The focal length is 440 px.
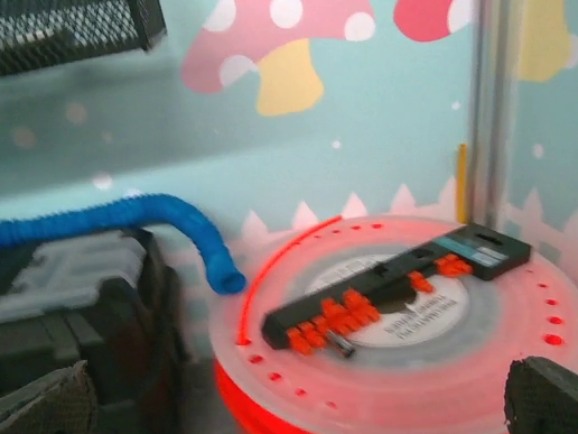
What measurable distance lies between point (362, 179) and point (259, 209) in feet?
0.40

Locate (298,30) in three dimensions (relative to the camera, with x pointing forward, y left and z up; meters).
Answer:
(0.432, -0.009, 0.181)

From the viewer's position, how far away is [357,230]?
48.7cm

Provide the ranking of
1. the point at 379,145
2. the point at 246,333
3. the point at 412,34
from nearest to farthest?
1. the point at 246,333
2. the point at 412,34
3. the point at 379,145

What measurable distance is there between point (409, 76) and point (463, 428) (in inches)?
13.68

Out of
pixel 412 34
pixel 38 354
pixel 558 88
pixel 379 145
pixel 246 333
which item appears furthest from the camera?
pixel 379 145

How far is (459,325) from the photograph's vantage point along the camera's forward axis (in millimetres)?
332

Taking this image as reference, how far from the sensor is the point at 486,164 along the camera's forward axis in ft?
1.61

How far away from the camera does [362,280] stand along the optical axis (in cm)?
37.1

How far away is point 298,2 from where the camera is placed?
422 mm

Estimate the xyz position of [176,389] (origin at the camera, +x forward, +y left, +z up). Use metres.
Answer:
(0.431, 0.114, -0.175)

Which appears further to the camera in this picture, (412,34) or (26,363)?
(412,34)

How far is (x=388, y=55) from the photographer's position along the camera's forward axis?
45.4cm

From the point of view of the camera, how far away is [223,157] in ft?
1.53

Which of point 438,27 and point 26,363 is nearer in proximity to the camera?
point 26,363

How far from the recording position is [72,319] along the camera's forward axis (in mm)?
304

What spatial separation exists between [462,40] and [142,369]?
43.9 centimetres

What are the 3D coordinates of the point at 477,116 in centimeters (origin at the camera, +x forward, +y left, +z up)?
(48.1, -20.6, 11.0)

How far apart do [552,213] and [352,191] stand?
20.4cm

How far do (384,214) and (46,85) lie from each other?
38.1 centimetres

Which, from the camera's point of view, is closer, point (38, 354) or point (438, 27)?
point (38, 354)

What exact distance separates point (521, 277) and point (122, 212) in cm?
38.2

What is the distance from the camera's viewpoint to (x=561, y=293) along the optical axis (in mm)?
349
